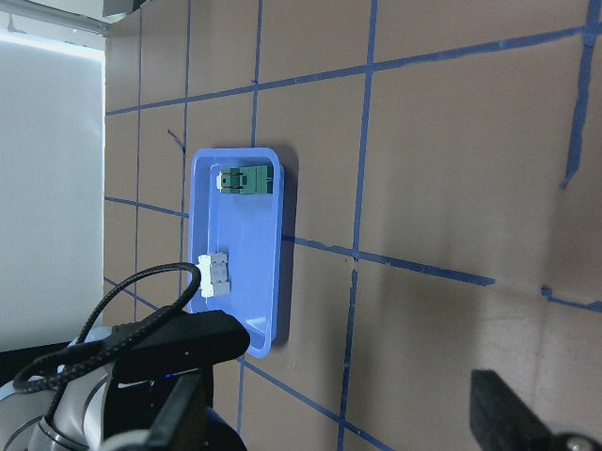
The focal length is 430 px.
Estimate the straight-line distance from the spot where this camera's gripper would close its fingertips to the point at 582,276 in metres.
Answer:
0.326

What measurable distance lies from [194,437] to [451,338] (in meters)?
0.404

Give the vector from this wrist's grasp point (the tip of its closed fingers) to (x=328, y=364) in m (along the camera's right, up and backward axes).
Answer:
(0.021, -0.142, -0.459)

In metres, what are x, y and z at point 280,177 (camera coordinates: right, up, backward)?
(-0.039, 0.068, -0.646)

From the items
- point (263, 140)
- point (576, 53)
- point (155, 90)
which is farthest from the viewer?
point (155, 90)

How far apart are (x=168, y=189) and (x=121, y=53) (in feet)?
1.447

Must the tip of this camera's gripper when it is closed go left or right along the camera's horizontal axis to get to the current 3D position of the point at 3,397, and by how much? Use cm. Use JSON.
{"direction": "left", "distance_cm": 28.8}

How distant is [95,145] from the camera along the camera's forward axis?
56.94 inches

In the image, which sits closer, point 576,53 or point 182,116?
point 576,53

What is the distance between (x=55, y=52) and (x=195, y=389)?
149.5cm

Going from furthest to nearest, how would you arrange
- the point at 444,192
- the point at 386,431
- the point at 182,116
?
1. the point at 182,116
2. the point at 386,431
3. the point at 444,192

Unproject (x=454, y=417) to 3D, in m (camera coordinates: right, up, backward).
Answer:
(0.164, -0.216, -0.480)

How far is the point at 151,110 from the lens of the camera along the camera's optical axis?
3.314 ft

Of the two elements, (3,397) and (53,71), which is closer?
(3,397)

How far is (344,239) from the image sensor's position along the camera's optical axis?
589 millimetres

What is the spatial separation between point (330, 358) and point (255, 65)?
48.0 cm

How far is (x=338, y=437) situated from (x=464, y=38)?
1.751ft

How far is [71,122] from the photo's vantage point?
1.388 metres

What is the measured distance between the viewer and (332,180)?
60.2 centimetres

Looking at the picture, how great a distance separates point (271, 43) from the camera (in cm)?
68.8

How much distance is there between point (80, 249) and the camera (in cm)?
150.9

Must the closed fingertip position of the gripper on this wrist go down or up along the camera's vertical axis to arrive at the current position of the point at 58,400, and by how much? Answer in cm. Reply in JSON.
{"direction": "down", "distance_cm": 7.4}

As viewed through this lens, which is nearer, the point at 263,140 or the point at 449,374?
the point at 449,374

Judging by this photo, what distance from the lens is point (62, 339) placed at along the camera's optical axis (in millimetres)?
1553

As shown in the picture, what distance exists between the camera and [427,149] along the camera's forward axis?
0.494 metres

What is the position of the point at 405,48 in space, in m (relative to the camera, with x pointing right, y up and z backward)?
(0.116, 0.205, -0.509)

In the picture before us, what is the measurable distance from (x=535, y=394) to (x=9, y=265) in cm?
153.7
